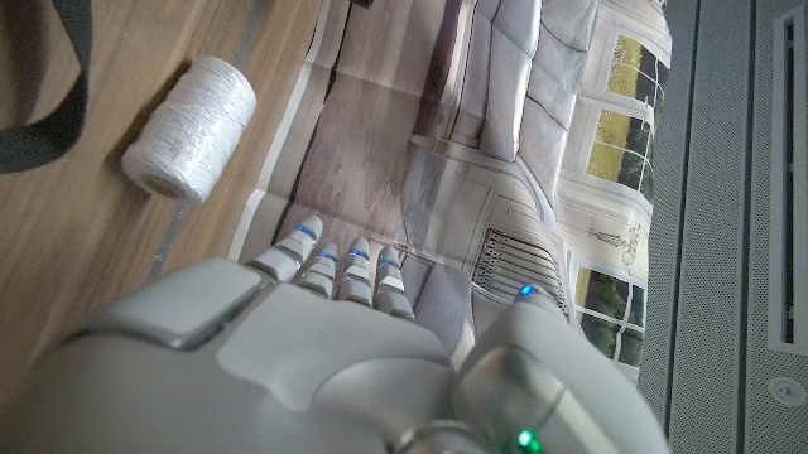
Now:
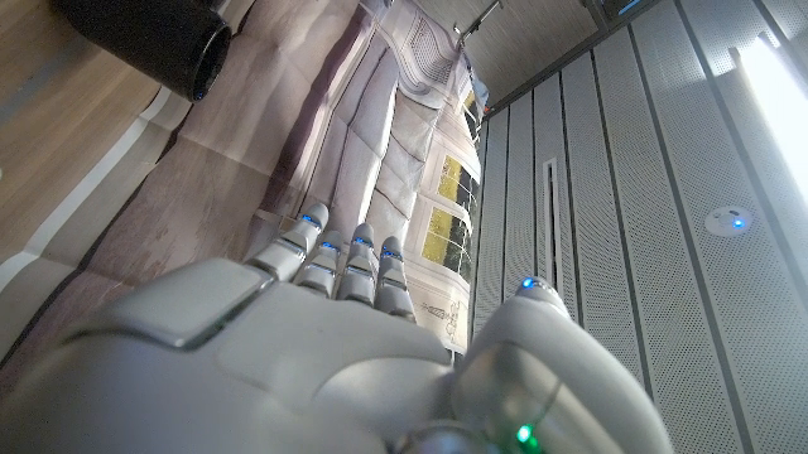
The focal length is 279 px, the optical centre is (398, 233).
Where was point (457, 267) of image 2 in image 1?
[637, 183]
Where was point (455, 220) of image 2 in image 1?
[634, 121]
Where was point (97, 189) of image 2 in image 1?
[289, 133]
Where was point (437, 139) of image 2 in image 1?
[604, 15]
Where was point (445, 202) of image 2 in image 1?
[618, 100]
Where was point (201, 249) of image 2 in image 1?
[368, 179]
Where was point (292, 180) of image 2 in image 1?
[443, 97]
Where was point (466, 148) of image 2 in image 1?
[649, 18]
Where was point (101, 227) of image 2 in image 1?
[297, 166]
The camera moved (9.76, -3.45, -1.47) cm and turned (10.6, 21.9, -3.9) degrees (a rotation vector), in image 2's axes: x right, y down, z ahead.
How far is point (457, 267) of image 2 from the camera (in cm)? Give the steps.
Match in image 1: (637, 183)
Lens distortion: small
Without the rotation = (637, 183) rotated by (-10.6, -21.9, 3.9) degrees = (492, 250)
Disparity in x = 492 - 457 = 35 px
Pixels from centre = 492 - 398 = 94 px
Depth = (focal length * move right - pixels from centre * move ahead) / disparity = (279 * 9.76 - 94 * (-1.47)) / 35 = (2723.04 - (-138.18)) / 35 = 2861.22 / 35 = 81.7 cm
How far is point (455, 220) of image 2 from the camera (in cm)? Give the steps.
Match in image 1: (634, 121)
Lens distortion: small, but non-square pixels can throw off triangulation
Depth by eye ≈ 86.1 cm
